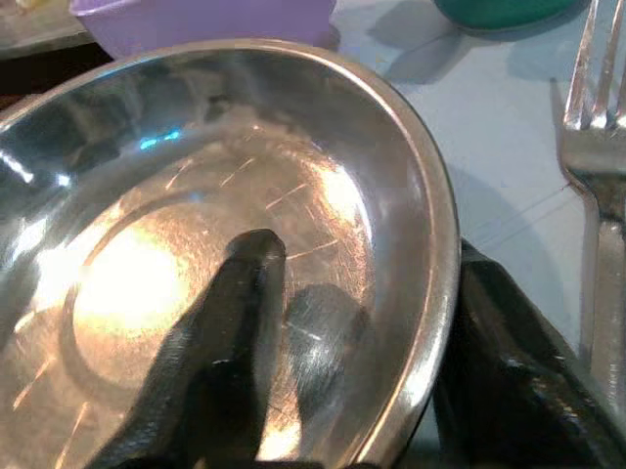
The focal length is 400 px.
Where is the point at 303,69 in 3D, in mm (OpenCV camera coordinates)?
(-3, -51, 128)

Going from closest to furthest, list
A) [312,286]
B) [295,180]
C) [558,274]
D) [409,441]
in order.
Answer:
[409,441] < [558,274] < [312,286] < [295,180]

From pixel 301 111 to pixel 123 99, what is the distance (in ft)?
0.243

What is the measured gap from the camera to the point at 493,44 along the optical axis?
0.169m

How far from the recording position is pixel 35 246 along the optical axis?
0.513ft

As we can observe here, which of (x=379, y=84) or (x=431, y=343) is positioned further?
(x=379, y=84)

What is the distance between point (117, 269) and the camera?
0.145 m

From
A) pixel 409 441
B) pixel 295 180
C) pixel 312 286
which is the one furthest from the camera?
pixel 295 180

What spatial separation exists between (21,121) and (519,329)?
0.576 feet

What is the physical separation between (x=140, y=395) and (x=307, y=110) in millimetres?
105

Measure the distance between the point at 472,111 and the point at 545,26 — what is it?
0.061 m

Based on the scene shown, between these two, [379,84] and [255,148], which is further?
[255,148]

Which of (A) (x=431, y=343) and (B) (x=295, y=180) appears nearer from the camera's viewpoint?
(A) (x=431, y=343)

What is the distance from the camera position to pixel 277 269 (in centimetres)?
9.4

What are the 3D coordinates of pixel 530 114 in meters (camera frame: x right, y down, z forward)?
(0.074, -0.039, 0.134)

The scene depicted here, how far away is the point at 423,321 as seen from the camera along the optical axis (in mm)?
69

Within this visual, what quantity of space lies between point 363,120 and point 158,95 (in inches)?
3.48

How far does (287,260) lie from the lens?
12.7 centimetres

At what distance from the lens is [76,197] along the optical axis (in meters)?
0.162

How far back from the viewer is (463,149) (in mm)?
130

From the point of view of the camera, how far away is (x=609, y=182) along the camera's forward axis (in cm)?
10.4

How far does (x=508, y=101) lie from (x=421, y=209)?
0.079 meters

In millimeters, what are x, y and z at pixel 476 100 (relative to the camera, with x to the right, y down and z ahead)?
(61, -48, 148)
